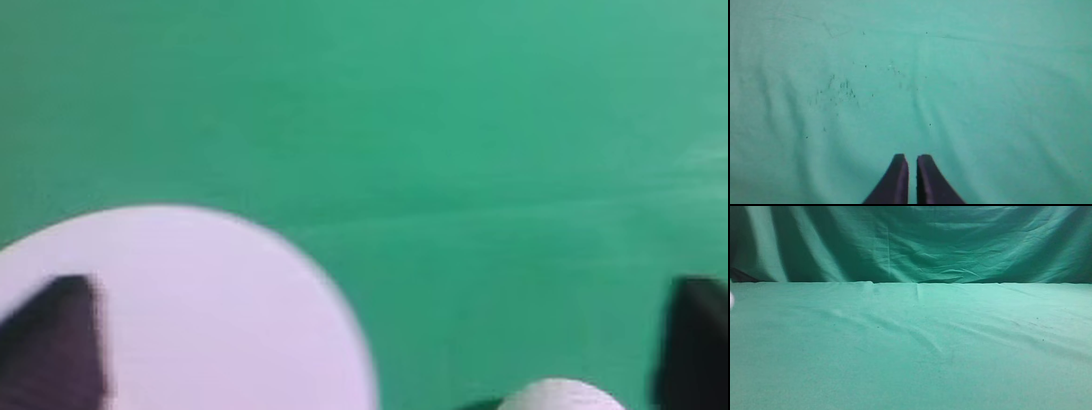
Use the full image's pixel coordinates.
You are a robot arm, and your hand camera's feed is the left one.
* **in-plane offset from the tool axis to the green table cloth seen at (485, 4):** right 2.6 centimetres and up 1.3 centimetres
* **Up/down to aim the fingers at the flat white plate seen at (242, 396) (camera frame):** down
* **forward gap from the fingertips along the gripper's axis to the green table cloth seen at (485, 4):** 12.6 centimetres
